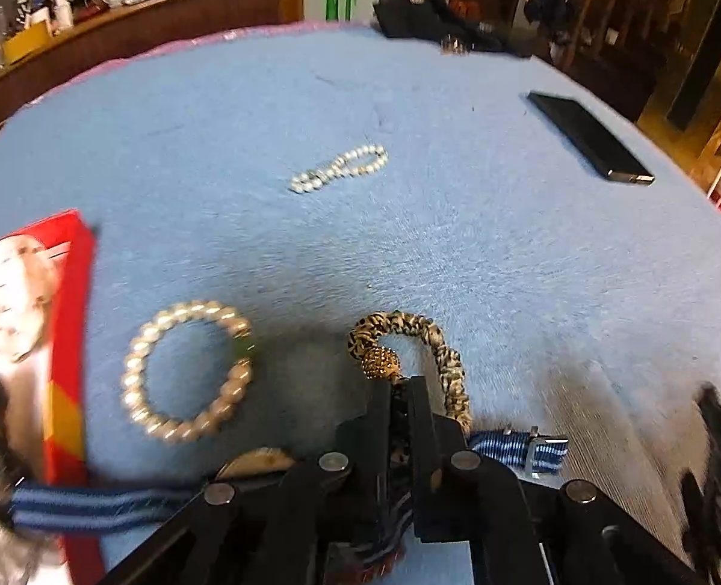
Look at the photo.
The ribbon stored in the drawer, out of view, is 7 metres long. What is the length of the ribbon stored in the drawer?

The ribbon stored in the drawer is 7 metres long.

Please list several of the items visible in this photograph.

Beaded bracelets, hair tie, striped strap, phone, red-edged box

Does point <277, 315> sit beyond the 40 cm mark from the camera? Reply YES or NO.

NO.

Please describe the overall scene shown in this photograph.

A dark gripper reaches over a surface covered in blue fabric, where a patterned hair tie and a blue striped strap lie close to its jaws. Two beaded bracelets, a dark phone and a box with a red edge are also placed on the surface. Parts of a cluttered room are visible in the background.

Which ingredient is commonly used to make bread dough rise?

Yeast

What's the camera depth reading for the black phone at <589, 137> in centimetres? No need to be exact. Use a full sentence.

From where the picture was taken, the black phone at <589, 137> is about 30 cm away.

Please tell me the depth of point <682, 316> as seen from the camera. [centimetres] No need to be exact. Use a full sentence.

Point <682, 316> lies at roughly 18 cm from the camera.

Find which of point <333, 36> and point <596, 63> lies farther from the camera. Use a full sentence.

Of the pair point <333, 36> and point <596, 63>, the one farther out is point <596, 63>.

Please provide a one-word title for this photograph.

Accessories

